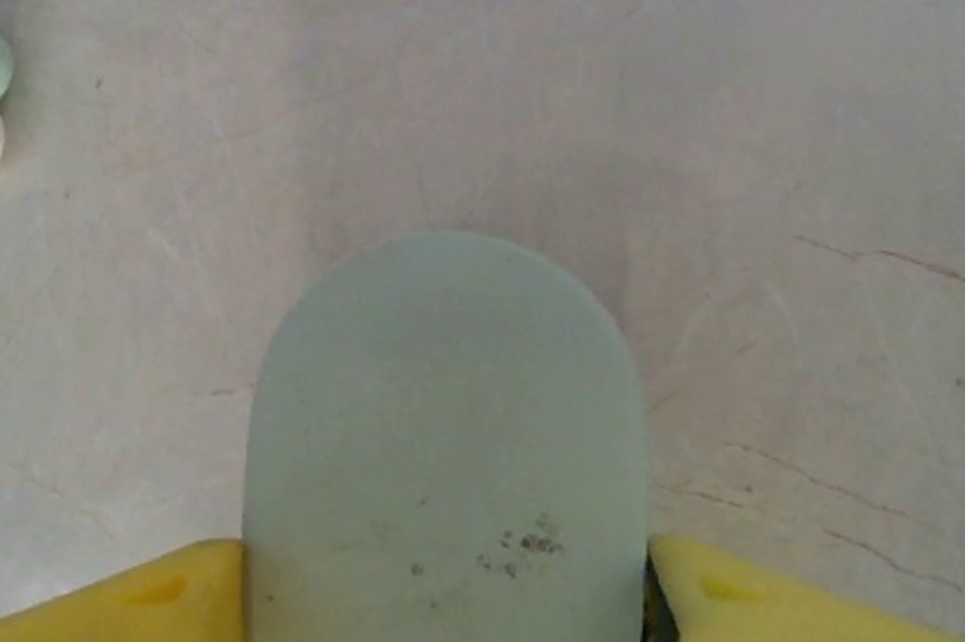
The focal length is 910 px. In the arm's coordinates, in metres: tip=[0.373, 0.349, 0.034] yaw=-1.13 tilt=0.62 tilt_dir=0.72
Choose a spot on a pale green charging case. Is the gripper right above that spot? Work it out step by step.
Pale green charging case: pixel (441, 502)
Going straight down, the gripper lands at: (441, 592)
Gap right in the picture ≈ 0.002 m
Gap up in the picture ≈ 0.010 m
Picture right, in the arm's axes = (cos(yaw), sin(yaw)) = (cos(-1.13), sin(-1.13)) = (0.427, -0.904)
Picture up, in the arm's axes = (-sin(yaw), cos(yaw)) = (0.904, 0.427)
Move = gap right × picture right + gap up × picture up = 0.002 × (0.427, -0.904) + 0.010 × (0.904, 0.427) = (0.010, 0.002) m
Target = tip + move = (0.373, 0.349) + (0.010, 0.002) = (0.383, 0.351) m
Distance to move = √(0.010² + 0.002²) = 0.010 m
Lined up (within 0.02 m)? 0.010 < 0.02, so yes
